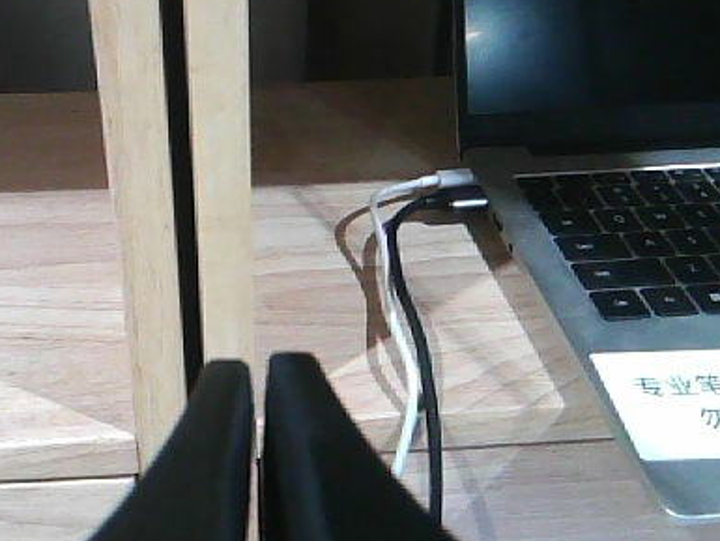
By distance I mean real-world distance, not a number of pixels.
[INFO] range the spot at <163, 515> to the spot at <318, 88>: 51.8 centimeters
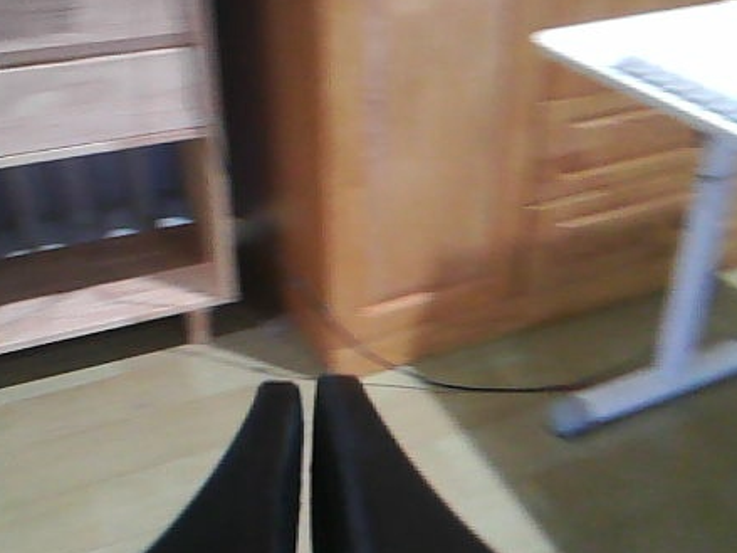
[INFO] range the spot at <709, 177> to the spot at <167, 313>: 93.5 centimeters
